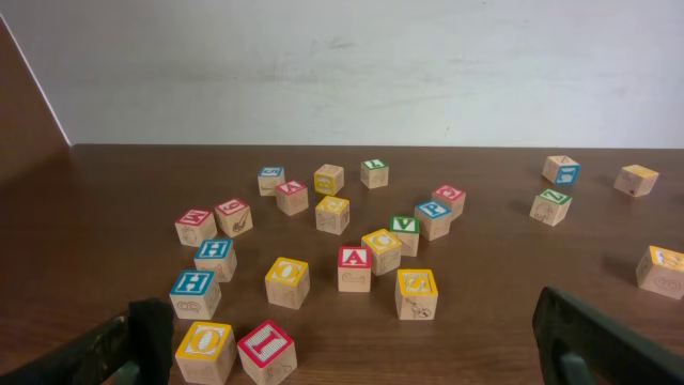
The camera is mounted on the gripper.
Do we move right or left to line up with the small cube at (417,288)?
right
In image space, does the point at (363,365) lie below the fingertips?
Yep
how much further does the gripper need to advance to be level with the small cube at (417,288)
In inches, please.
6.1
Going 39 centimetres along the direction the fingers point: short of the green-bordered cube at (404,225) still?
Nope
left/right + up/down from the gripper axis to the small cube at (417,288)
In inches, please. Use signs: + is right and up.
2.5, -5.0
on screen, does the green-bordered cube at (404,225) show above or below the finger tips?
Above
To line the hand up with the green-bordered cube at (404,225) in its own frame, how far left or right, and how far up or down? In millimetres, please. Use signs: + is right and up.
65, -119
